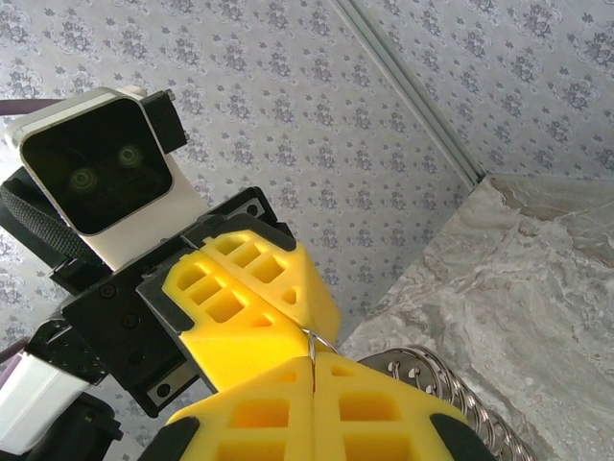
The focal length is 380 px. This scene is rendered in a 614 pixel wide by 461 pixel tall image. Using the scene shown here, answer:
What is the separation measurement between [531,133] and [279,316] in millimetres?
736

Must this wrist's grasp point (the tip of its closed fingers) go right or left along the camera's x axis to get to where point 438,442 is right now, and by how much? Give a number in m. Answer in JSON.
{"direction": "right", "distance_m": 0.018}

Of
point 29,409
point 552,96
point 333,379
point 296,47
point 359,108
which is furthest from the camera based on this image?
point 359,108

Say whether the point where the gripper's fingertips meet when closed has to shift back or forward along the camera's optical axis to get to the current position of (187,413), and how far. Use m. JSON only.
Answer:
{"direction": "back", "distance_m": 0.028}

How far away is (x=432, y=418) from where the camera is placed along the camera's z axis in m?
0.06

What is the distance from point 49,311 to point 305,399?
772 millimetres

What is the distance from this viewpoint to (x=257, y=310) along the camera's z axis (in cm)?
11.3

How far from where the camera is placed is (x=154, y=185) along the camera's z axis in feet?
0.50

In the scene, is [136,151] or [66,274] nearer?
[136,151]

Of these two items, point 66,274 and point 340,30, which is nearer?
point 66,274

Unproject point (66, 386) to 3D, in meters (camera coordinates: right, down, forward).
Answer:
(-0.191, 0.123, 0.293)

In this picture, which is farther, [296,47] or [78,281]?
[296,47]

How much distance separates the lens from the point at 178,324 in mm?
115

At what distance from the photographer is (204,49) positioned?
2.229 ft

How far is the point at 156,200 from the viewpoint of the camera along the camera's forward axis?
0.16 metres

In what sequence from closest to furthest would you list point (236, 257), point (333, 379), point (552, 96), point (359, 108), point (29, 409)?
1. point (333, 379)
2. point (236, 257)
3. point (29, 409)
4. point (552, 96)
5. point (359, 108)

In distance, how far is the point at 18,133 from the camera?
11.9 cm

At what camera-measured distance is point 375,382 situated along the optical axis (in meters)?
0.07

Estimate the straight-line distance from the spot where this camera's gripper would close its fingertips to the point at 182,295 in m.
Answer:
0.06

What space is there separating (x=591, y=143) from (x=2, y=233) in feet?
3.23

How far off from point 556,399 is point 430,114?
0.60 m

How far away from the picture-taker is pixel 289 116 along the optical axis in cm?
75.1

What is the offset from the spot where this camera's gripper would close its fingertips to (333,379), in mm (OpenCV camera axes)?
(4, -5, -17)

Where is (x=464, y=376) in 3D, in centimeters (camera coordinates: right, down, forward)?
(23.5, 21.8, 55.9)

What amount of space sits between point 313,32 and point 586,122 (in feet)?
1.66

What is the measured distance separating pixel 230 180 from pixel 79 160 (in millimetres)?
616

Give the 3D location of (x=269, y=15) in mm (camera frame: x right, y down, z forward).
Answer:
(-74, -407, 705)
